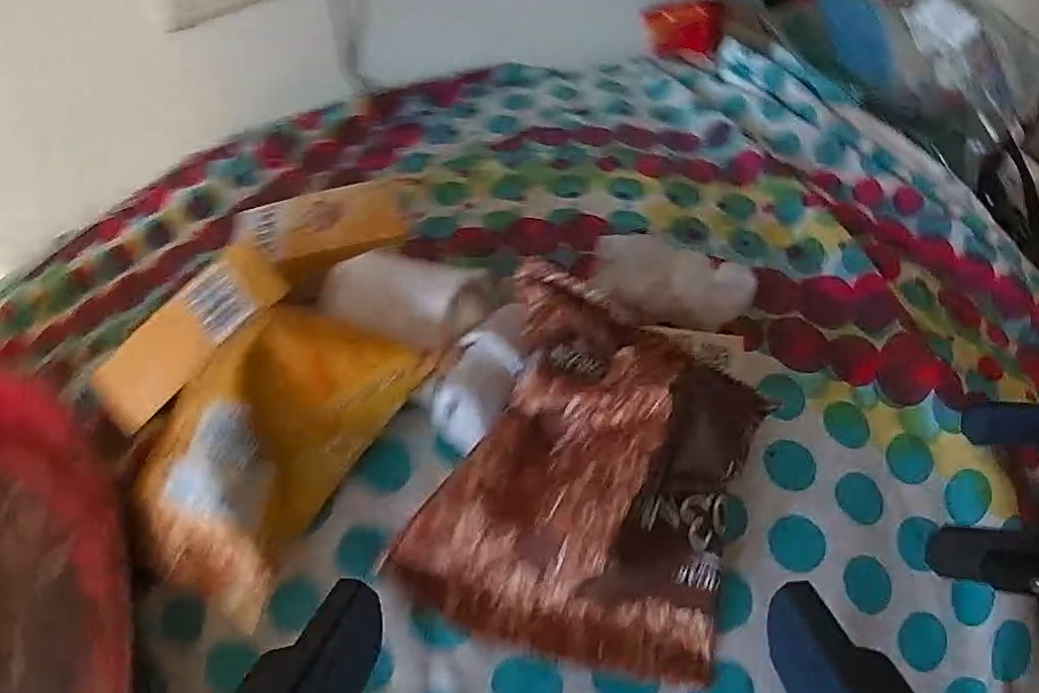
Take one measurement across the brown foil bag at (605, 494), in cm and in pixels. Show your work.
Physical span ≈ 11.0 cm
Opposite edges: (532, 651), (677, 341)
Apparent span = √((677 - 532)² + (651 - 341)²) = 342 px
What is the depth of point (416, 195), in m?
0.331
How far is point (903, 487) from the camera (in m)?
0.243
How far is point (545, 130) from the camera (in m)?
0.378
